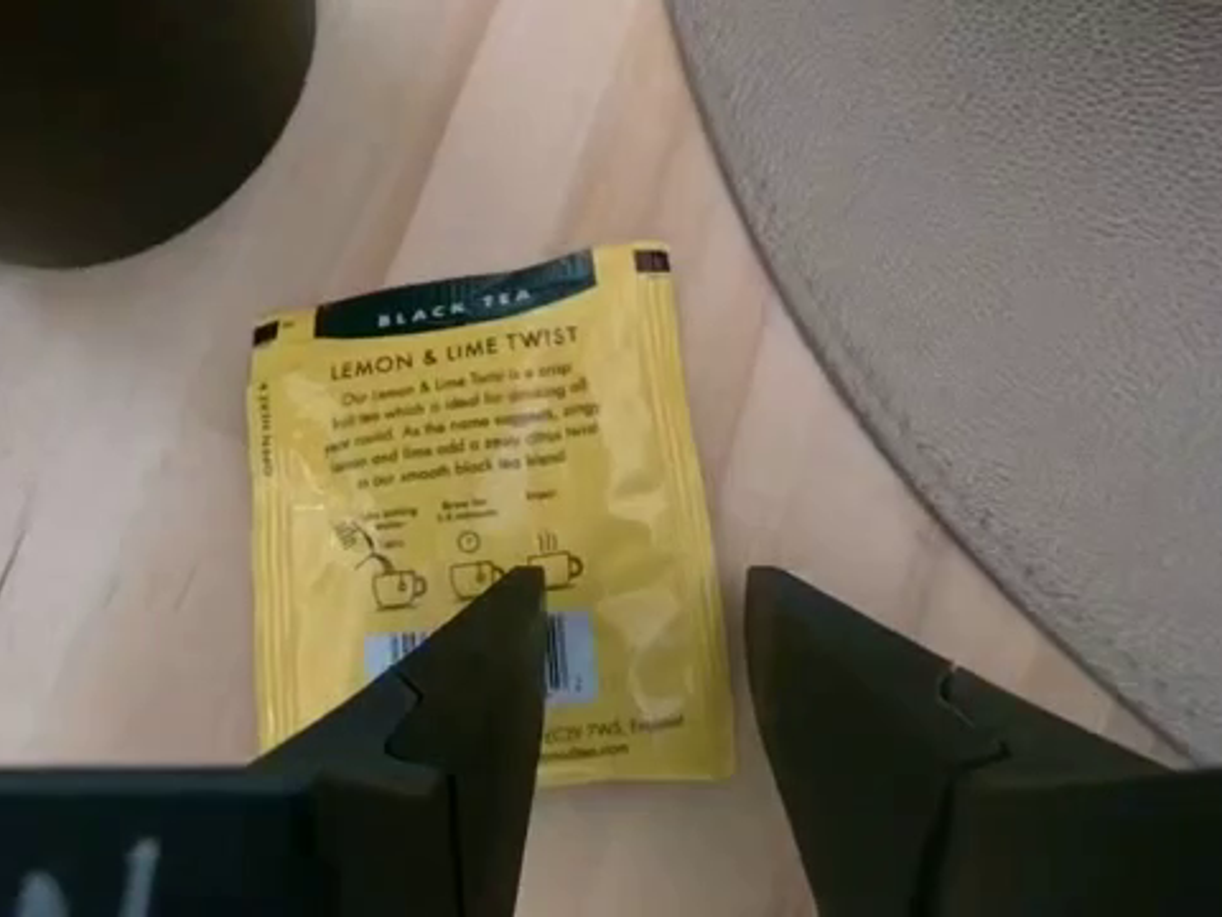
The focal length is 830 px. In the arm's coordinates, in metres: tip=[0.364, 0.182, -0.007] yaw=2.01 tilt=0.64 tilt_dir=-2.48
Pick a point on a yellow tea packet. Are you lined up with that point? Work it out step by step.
Yellow tea packet: at (492, 510)
Spot straight below the gripper: (650, 609)
Gap right in the picture ≈ -0.020 m
Gap up in the picture ≈ 0.012 m
Picture right, in the arm's axes = (cos(yaw), sin(yaw)) = (cos(2.01), sin(2.01)) = (-0.425, 0.905)
Picture up, in the arm's axes = (-sin(yaw), cos(yaw)) = (-0.905, -0.425)
Move = gap right × picture right + gap up × picture up = -0.020 × (-0.425, 0.905) + 0.012 × (-0.905, -0.425) = (-0.002, -0.023) m
New position = tip + move = (0.364, 0.182) + (-0.002, -0.023) = (0.362, 0.159) m
Length of the move = √((-0.002)² + (-0.023)²) = 0.023 m
Lined up (within 0.02 m)? 0.023 ≥ 0.02, so no
